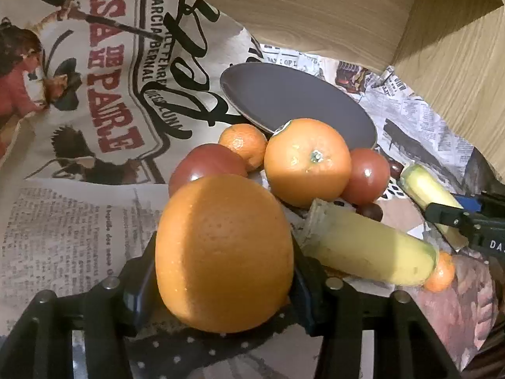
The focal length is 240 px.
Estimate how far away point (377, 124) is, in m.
0.299
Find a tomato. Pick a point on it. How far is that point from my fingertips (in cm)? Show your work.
Where the fingertips would meet: at (223, 237), depth ≈ 13.1 cm
Tomato: at (209, 158), depth ≈ 13.6 cm
Forward = object depth − fingertip depth = 13.6 − 13.1 = 0.5 cm
Right of the fingertips ≈ -0.8 cm
Down from the fingertips ≈ -4.4 cm
Straight-line distance = √(forward² + right² + down²) = √(0.5² + (-0.8)² + (-4.4)²) = 4.5 cm
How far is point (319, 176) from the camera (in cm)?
14.4
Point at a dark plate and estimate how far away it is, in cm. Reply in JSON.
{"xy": [272, 94], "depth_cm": 27.5}
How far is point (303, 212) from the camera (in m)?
0.168
